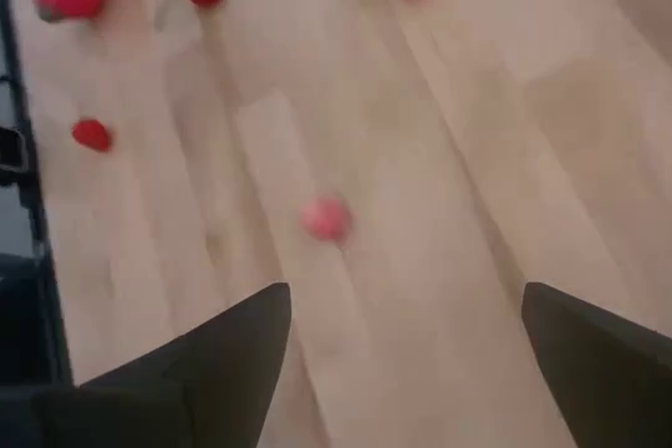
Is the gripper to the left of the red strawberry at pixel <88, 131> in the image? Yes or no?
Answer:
No.
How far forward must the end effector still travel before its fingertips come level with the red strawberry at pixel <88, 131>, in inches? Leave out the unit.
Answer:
9.0
